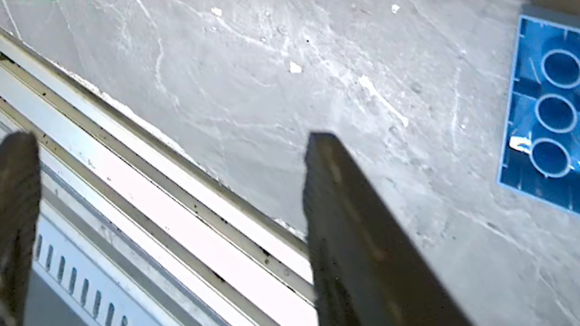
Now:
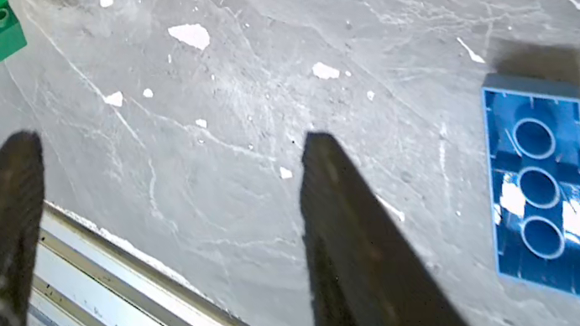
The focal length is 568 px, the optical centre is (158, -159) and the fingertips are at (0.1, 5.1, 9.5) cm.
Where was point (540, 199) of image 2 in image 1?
[556, 124]
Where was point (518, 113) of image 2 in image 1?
[548, 44]
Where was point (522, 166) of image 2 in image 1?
[543, 93]
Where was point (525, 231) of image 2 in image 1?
[532, 150]
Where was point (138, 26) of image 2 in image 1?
out of view
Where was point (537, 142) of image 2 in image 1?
[563, 73]
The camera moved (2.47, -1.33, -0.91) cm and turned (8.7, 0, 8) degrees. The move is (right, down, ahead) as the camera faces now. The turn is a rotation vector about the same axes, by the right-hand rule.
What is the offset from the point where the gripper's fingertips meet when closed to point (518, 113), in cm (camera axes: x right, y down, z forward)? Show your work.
Same point in image 1: (548, 44)
Lens distortion: small
Without the rotation = (548, 44) rotated by (-8.7, 0, -8) degrees = (604, 85)
Disparity in x = 604 − 518 = 86 px
Pixels from centre = 604 − 158 = 446 px
Depth = (focal length × move right − pixels from centre × move ahead) / disparity = (568 × 2.47 − 446 × (-0.91)) / 86 = (1402.96 − (-405.86)) / 86 = 1808.82 / 86 = 21.0 cm
Right of the camera ≈ 13.3 cm
Down from the camera ≈ 9.4 cm
From the fingertips = (right, down, depth) − fingertips = (13.3, 9.4, 21.0) − (0.1, 5.1, 9.5) = (13.2, 4.3, 11.5) cm
Between the fingers? no
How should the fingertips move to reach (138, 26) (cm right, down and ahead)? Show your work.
Same point in image 1: out of view, so can't triangulate
Depth ≈ 33.7 cm
Right of the camera ≈ -1.2 cm
Down from the camera ≈ 10.3 cm
From the fingertips = (right, down, depth) − fingertips = (-1.2, 10.3, 33.7) − (0.1, 5.1, 9.5) = (-1.3, 5.2, 24.2) cm
Between the fingers? no
